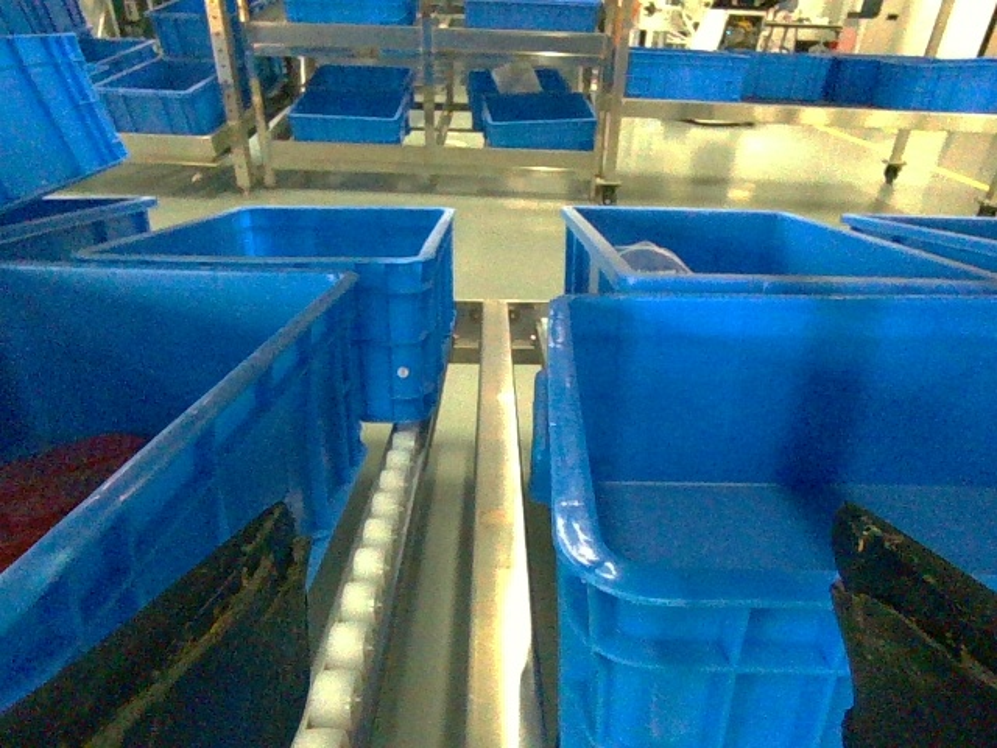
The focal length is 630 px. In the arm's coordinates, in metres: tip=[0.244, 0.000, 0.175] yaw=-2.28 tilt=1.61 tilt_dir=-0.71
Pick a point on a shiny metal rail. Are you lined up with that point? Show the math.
Shiny metal rail: at (496, 532)
Where the gripper would land, going straight down: below the image
Offset right in the image ~ -0.018 m
Offset up in the image ~ 0.281 m
Image right, in the arm's axes = (cos(yaw), sin(yaw)) = (cos(-2.28), sin(-2.28)) = (-0.651, -0.759)
Image up, in the arm's axes = (-sin(yaw), cos(yaw)) = (0.759, -0.651)
Move = offset right * image right + offset up * image up = -0.018 * (-0.651, -0.759) + 0.281 * (0.759, -0.651) = (0.225, -0.169) m
New position = tip + move = (0.244, 0.000) + (0.225, -0.169) = (0.469, -0.169) m
Length of the move = sqrt(0.225**2 + (-0.169)**2) = 0.281 m
Lined up (within 0.02 m)? 0.281 >= 0.02, so no
